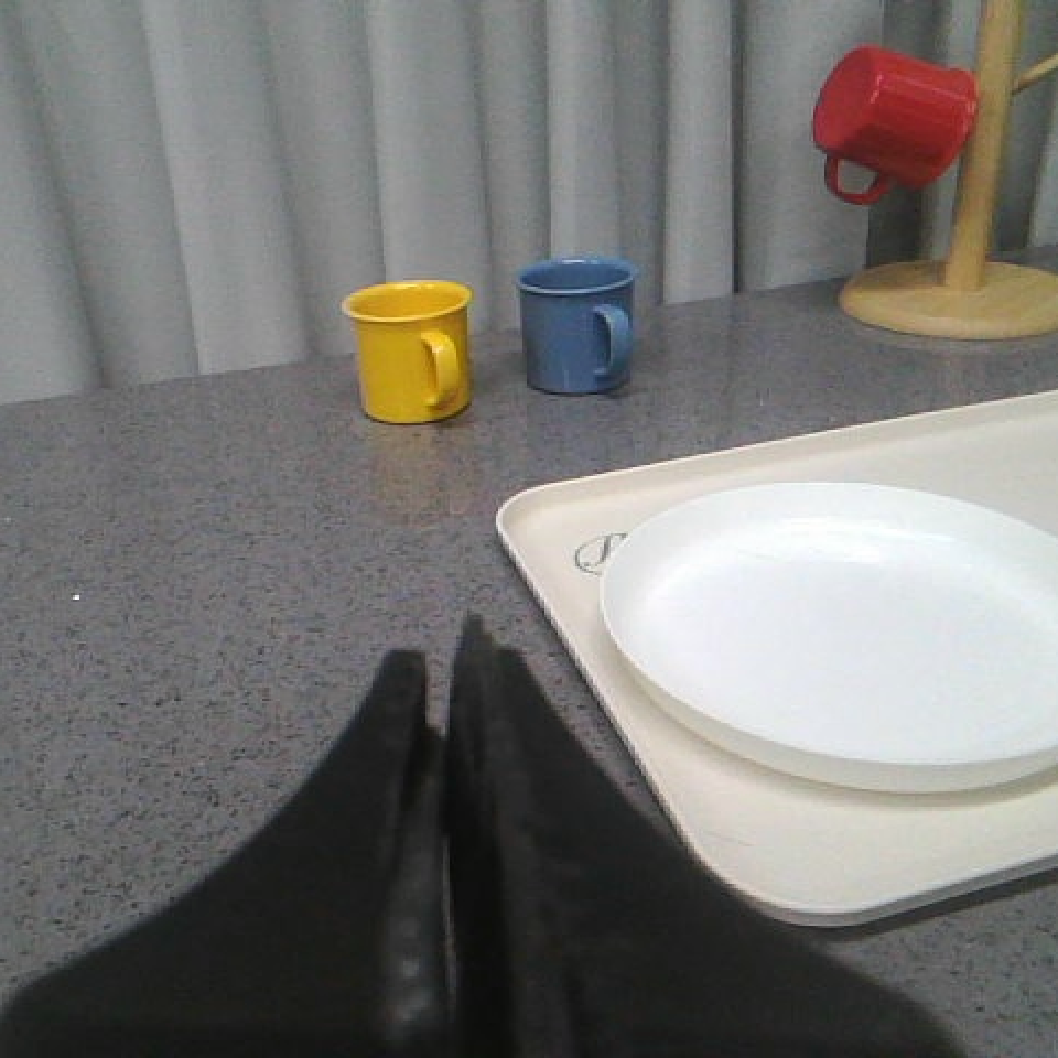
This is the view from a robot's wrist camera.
Width of the red cup @ (893, 111) greater than 6 centimeters?
Yes
camera to the red cup @ (893, 111) distance pls
A rough figure will do.
Approximately 65 centimeters
Tell me the distance between the white plate @ (876, 638) and the wooden stand @ (964, 296). A rough figure will do.
Approximately 42 centimeters
How far is the wooden stand @ (964, 296) from me, looking through this camera? A rough figure will do.
Approximately 73 centimeters
What's the range from the camera to the white plate @ (876, 638)? A rough figure will do.
Approximately 40 centimeters
